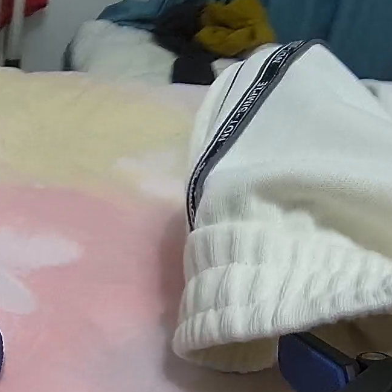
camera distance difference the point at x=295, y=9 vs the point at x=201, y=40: 42.5 centimetres
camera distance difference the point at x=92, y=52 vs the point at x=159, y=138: 73.7 centimetres
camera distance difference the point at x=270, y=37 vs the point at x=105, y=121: 83.5 centimetres
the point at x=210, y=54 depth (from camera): 118.0 centimetres
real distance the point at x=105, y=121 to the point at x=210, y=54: 88.7 centimetres
